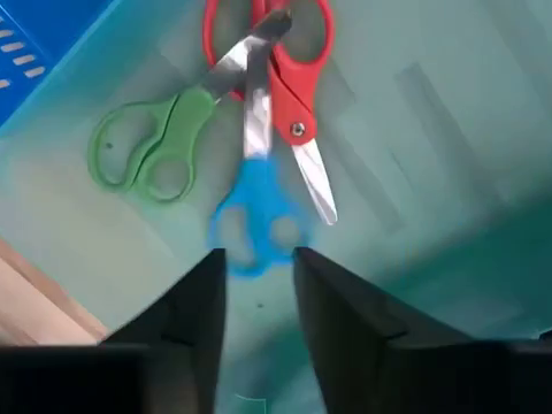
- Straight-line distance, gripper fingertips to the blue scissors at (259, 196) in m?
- approximately 0.091 m
